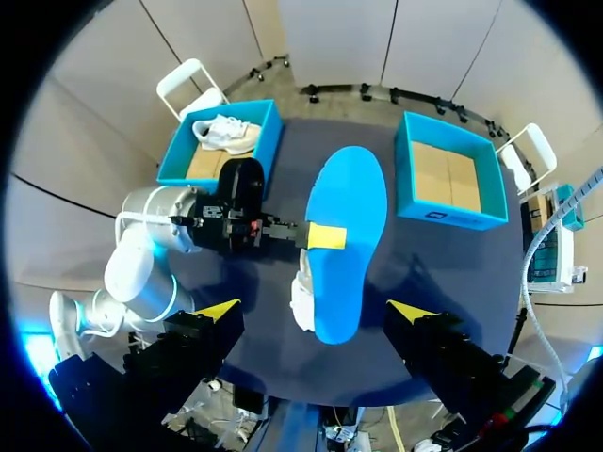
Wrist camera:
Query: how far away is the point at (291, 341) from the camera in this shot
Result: About 51.7 centimetres from the camera.
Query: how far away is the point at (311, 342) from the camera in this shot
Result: About 51.3 centimetres from the camera.
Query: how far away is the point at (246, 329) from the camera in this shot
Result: About 53.2 centimetres from the camera.
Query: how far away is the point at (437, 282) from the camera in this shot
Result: About 51.5 centimetres from the camera.
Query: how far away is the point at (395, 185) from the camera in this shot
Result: About 57.9 centimetres from the camera.
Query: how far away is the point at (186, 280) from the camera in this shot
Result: About 57.4 centimetres from the camera.
